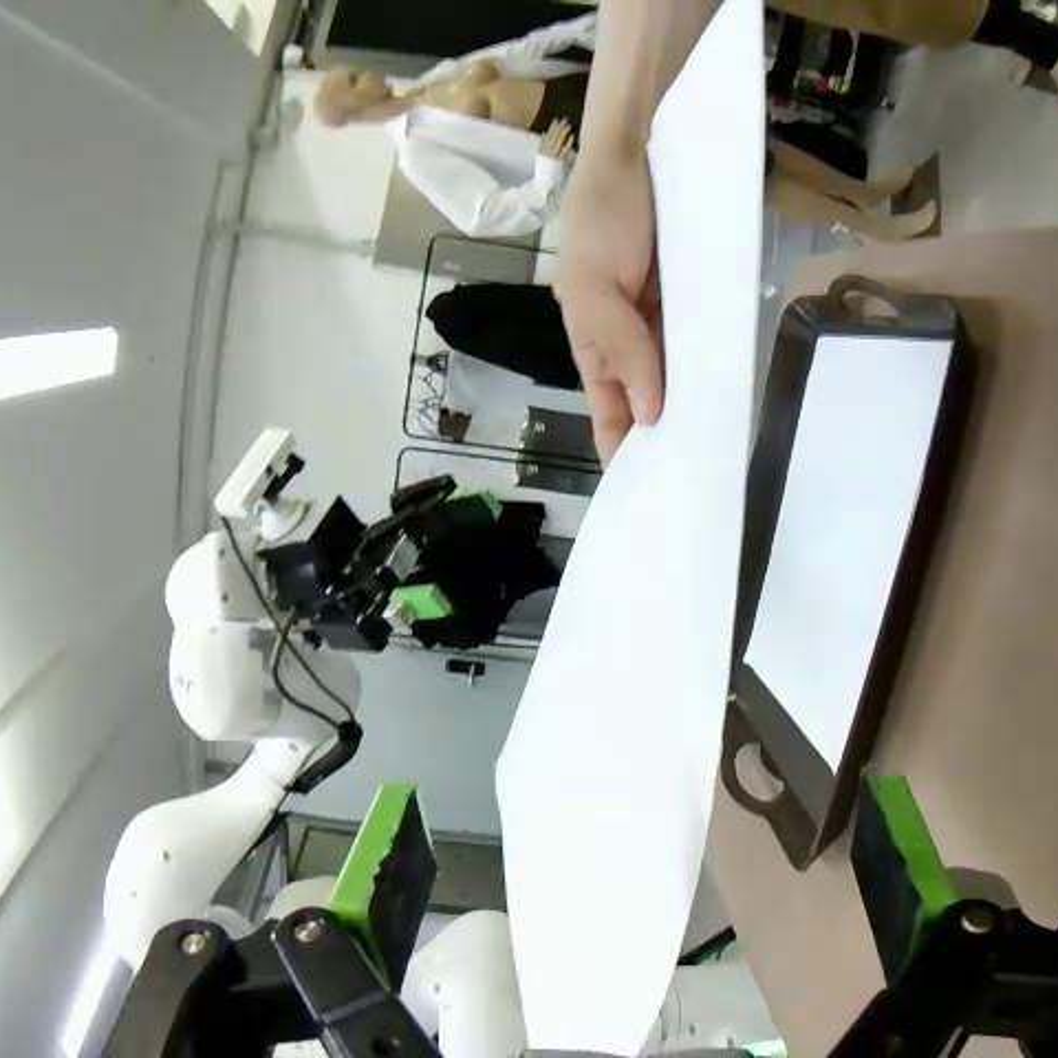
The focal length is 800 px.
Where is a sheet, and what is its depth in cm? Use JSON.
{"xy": [873, 395], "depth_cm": 54.4}
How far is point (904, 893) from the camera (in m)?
0.112
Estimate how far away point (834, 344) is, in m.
0.615
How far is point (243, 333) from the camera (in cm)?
391.5
